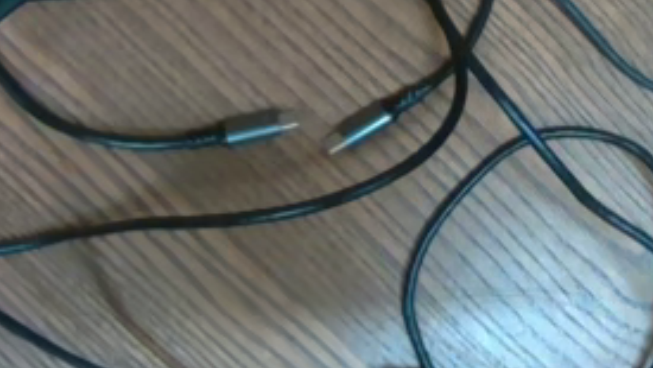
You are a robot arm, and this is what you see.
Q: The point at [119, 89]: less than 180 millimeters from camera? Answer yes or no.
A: no
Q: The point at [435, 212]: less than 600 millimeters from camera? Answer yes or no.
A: yes
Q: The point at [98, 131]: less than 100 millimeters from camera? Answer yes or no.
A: no
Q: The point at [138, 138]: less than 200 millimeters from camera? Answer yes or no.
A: no
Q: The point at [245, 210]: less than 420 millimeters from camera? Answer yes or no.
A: yes
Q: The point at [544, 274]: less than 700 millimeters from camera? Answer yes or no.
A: yes
